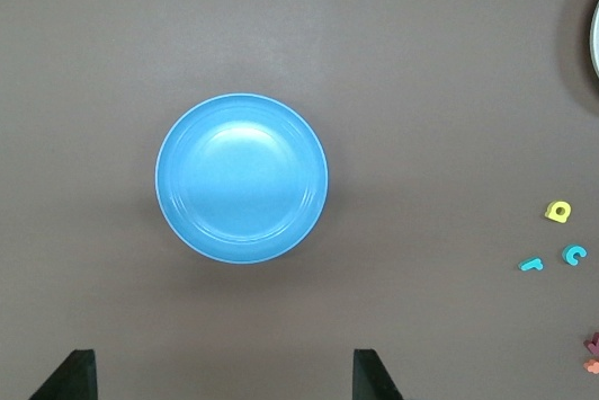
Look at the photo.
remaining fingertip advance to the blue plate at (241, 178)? roughly 35.9 centimeters
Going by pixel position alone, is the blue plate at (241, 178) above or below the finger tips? above
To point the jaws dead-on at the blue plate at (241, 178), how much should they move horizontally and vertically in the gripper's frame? 0.5 centimeters left, 4.9 centimeters up
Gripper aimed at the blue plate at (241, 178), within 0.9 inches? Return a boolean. false
